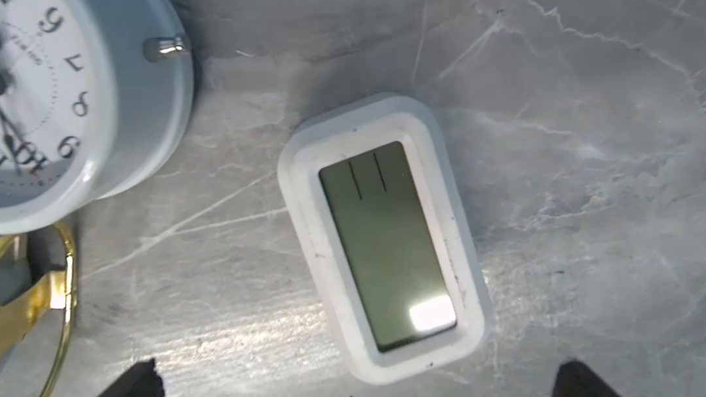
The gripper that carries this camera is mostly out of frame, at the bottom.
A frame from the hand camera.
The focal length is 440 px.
Q1. Would the gripper have to move left or right to meet the pale blue round clock near (x=10, y=73)?
A1. left

Q2. How far does the hand have to reach forward to get level with the small white digital clock near (x=384, y=239)?
A2. roughly 2 inches

Q3. What is the vertical displacement of the pale blue round clock near (x=10, y=73) from the gripper axis in the gripper frame?
A3. up by 2 inches

Q4. How far must I push the gripper forward so the fingertips line up with the pale blue round clock near (x=10, y=73)?
A4. roughly 2 inches

